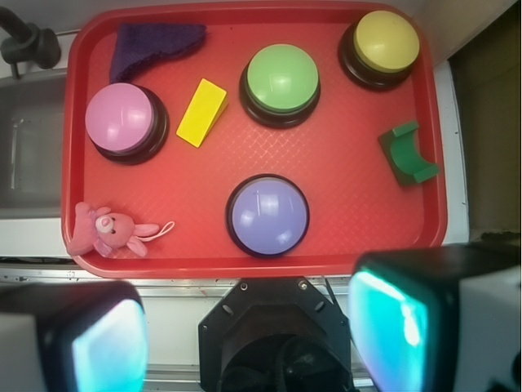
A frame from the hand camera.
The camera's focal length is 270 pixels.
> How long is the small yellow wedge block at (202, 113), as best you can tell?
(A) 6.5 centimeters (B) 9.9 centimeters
A
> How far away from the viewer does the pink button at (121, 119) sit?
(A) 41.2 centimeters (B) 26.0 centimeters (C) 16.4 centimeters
B
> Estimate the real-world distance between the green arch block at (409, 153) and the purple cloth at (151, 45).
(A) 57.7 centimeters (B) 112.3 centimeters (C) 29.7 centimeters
C
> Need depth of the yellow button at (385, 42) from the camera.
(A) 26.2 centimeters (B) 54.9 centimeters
A
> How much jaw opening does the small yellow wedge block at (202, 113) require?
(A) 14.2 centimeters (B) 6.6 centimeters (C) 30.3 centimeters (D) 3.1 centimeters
D
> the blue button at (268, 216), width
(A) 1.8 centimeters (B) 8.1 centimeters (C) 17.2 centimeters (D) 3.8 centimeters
B
